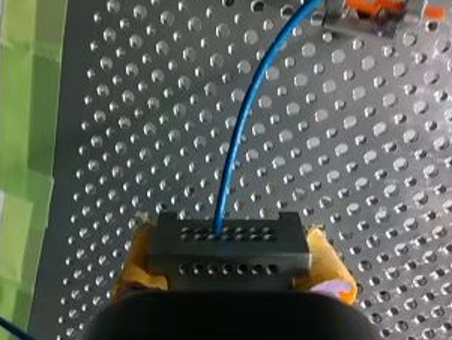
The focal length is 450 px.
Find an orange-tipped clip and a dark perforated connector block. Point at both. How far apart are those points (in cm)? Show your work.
Orange-tipped clip: at (374, 8), depth ~ 14.6 cm
Dark perforated connector block: at (251, 259), depth ~ 11.6 cm
Gap in the image plane ~ 8.6 cm
Depth gap = 14.6 - 11.6 = 3.0 cm
Total distance = sqrt(gap in the image plane**2 + depth gap**2) = sqrt(8.6**2 + 3.0**2) = 9.1 cm
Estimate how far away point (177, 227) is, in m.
0.128
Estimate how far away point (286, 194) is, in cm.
33.3
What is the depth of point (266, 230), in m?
0.125
